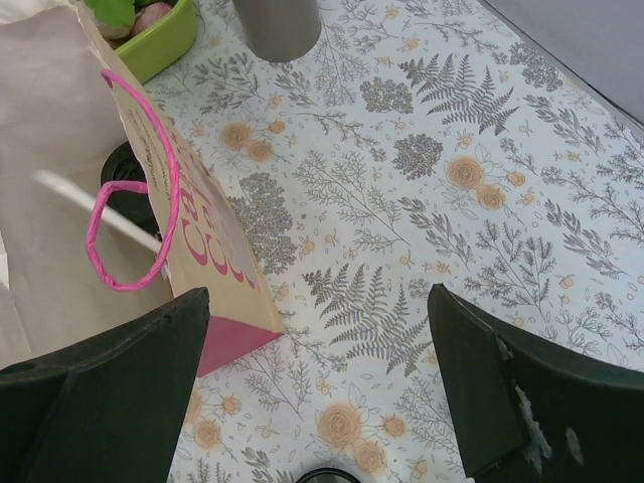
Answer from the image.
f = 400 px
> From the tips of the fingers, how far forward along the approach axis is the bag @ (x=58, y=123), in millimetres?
191 mm.
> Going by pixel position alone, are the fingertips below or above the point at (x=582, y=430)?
Above.
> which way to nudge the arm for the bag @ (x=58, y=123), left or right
Left.
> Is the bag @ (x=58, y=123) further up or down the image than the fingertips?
Up.
